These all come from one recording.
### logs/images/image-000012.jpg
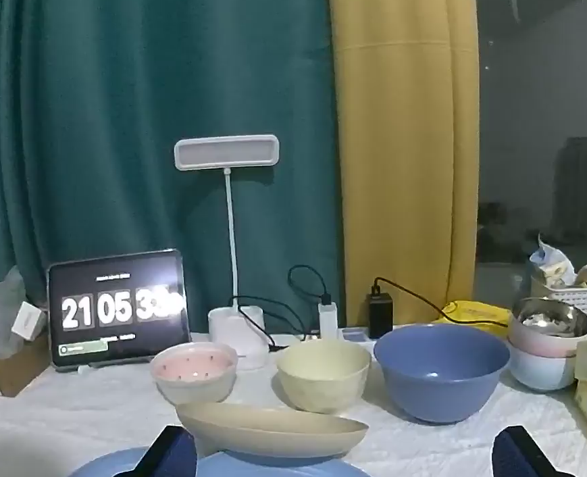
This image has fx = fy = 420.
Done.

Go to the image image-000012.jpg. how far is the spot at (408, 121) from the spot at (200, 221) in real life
It comes to 374 mm.
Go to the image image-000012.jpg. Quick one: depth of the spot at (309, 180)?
Roughly 678 mm from the viewpoint.
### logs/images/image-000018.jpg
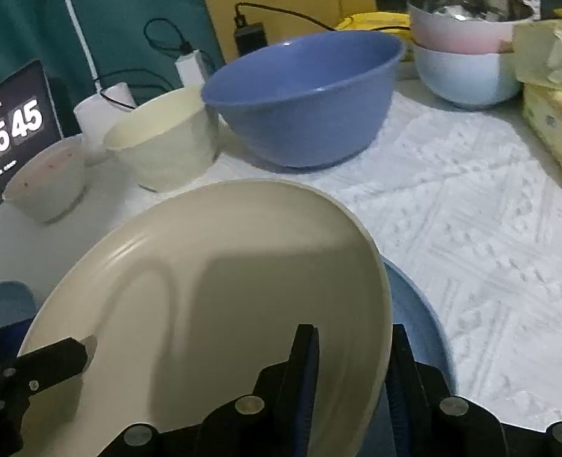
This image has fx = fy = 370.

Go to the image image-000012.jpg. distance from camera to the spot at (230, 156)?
Maybe 606 mm.
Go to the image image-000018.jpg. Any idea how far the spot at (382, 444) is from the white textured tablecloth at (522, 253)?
About 132 mm, straight-line.
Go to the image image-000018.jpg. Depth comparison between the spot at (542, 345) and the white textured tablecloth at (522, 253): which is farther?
The white textured tablecloth at (522, 253) sits farther back.
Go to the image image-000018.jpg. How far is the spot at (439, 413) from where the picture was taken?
68 mm from the camera.
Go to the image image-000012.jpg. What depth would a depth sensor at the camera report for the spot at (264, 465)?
Roughly 337 mm from the viewpoint.
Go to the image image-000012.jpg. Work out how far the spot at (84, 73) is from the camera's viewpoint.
Maybe 638 mm.
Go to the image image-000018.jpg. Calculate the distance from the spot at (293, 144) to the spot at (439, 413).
I'd say 215 mm.
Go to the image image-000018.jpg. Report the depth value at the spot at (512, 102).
Around 298 mm.
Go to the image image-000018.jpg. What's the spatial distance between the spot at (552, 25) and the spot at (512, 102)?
Looks like 126 mm.
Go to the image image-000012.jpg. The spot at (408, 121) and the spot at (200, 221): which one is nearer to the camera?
The spot at (408, 121), it seems.
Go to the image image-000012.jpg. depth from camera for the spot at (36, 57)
The camera is 645 mm from the spot at (36, 57).
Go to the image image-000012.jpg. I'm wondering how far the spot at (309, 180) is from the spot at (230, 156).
Best guess: 141 mm.
